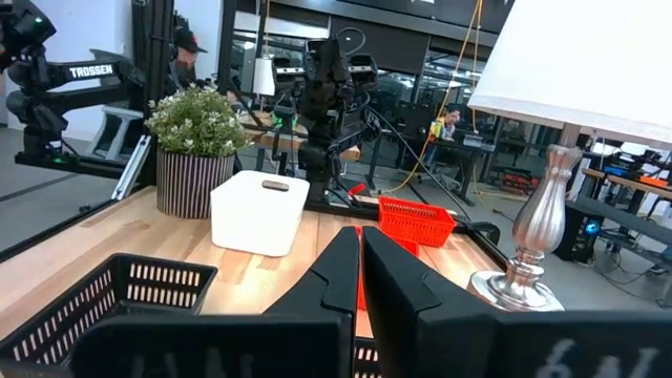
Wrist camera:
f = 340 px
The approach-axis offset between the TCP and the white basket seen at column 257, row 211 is 0.370 metres.
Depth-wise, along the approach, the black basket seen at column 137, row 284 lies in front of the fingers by 0.212 metres.
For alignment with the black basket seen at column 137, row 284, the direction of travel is left.
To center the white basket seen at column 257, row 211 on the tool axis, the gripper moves 0.125 metres left and 0.158 metres down.
